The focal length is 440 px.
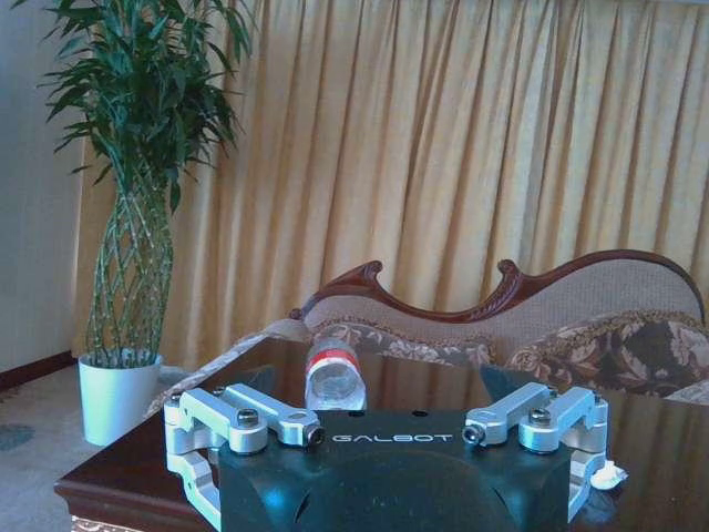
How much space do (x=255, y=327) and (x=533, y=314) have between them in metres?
1.49

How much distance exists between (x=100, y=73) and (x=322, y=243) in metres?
1.26

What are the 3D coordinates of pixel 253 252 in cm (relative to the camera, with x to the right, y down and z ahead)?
(-58.6, -11.2, 247.5)

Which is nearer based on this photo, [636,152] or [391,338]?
[391,338]

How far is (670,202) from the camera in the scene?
2.25m

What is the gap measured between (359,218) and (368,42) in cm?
94.7

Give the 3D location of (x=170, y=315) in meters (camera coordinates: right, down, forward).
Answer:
(-1.075, 0.251, 2.509)

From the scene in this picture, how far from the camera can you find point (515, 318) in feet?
5.93

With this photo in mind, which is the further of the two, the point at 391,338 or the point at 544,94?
the point at 544,94

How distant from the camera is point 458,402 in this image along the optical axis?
54.4 cm

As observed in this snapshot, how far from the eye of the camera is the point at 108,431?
5.929 ft

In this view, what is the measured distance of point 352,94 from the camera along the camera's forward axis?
2368 millimetres

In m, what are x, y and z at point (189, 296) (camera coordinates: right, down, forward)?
(-0.957, 0.142, 2.504)

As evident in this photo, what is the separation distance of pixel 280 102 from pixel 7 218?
4.841ft

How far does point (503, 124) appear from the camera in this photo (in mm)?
2277

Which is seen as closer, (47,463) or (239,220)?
(47,463)

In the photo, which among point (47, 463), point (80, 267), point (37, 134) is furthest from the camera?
point (80, 267)

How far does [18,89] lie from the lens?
2063 millimetres

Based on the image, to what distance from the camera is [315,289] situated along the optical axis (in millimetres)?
2423

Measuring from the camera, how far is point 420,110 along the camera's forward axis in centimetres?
233.0

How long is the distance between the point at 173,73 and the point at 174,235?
1.10m

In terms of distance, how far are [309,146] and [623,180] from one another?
5.494ft

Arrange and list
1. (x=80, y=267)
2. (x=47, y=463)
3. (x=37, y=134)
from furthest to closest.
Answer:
(x=80, y=267) > (x=37, y=134) > (x=47, y=463)
